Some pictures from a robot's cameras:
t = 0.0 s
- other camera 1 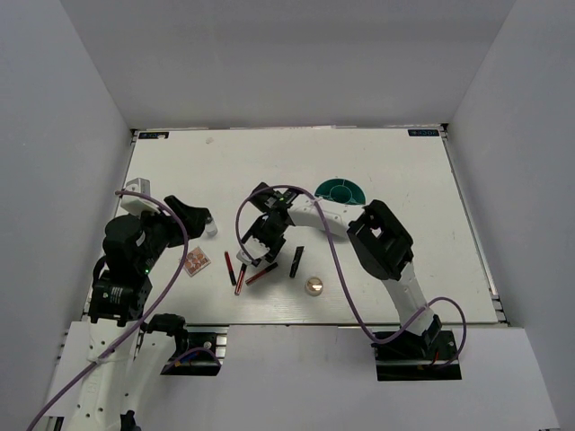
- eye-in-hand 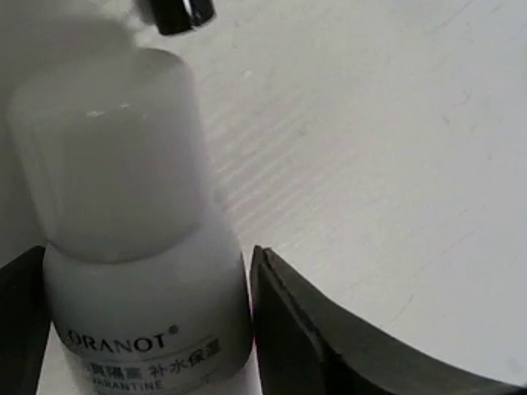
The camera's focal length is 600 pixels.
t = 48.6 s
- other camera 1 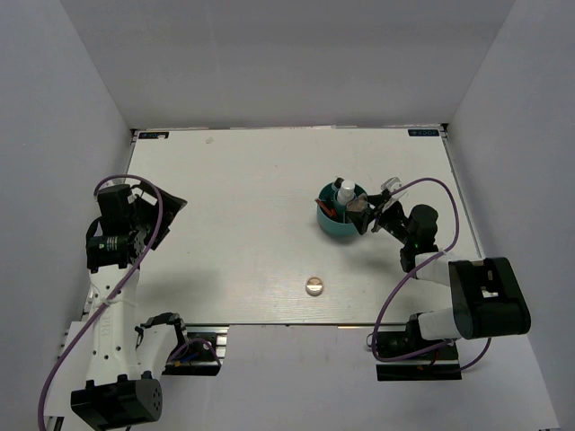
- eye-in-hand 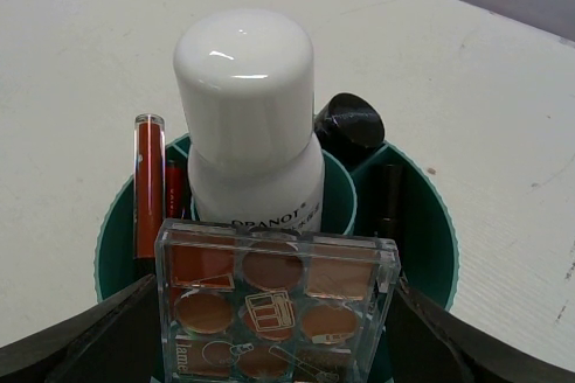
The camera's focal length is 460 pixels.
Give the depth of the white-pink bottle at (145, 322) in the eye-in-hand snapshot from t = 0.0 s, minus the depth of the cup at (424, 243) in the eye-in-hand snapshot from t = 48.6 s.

-93 millimetres

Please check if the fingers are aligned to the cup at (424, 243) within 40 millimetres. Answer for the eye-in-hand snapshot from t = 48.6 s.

no

